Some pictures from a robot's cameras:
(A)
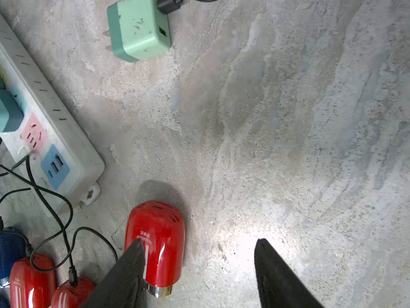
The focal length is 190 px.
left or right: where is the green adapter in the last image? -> left
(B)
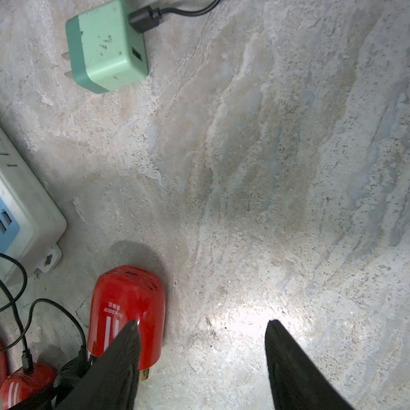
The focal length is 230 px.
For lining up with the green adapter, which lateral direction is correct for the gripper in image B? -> left
